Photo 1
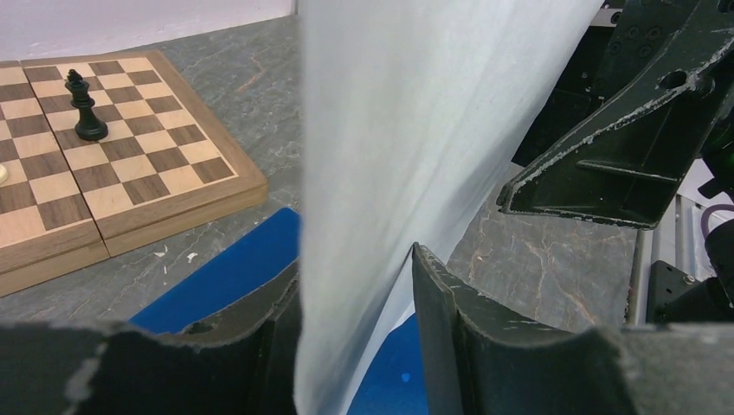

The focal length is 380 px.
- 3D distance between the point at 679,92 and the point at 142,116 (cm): 44
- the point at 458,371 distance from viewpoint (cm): 7
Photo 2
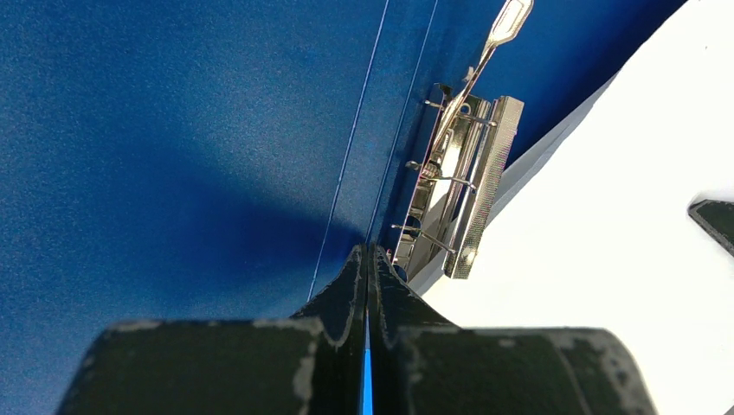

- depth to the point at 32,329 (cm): 12
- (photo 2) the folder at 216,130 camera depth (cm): 12
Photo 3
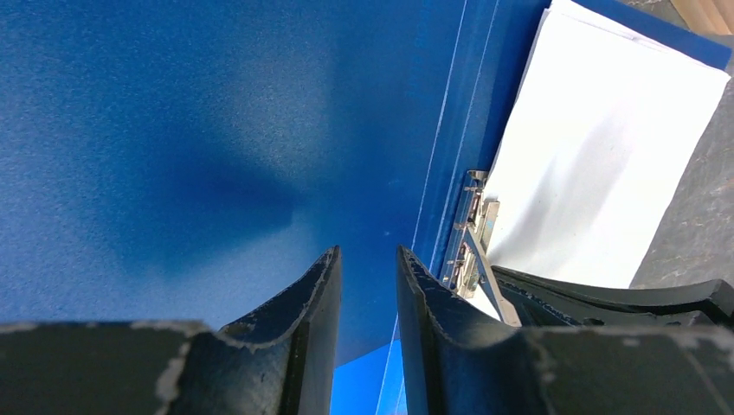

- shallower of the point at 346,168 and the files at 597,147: point at 346,168
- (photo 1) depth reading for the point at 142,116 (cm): 39
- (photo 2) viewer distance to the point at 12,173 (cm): 10
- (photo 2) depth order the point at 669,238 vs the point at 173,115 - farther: point at 669,238
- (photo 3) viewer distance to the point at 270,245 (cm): 18
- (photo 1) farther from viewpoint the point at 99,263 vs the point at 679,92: point at 99,263
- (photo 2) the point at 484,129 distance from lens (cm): 14
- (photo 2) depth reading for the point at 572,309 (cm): 21
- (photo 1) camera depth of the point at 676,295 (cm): 41
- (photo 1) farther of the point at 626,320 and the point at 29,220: point at 626,320
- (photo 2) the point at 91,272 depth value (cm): 12
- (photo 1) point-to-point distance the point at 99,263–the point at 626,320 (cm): 49
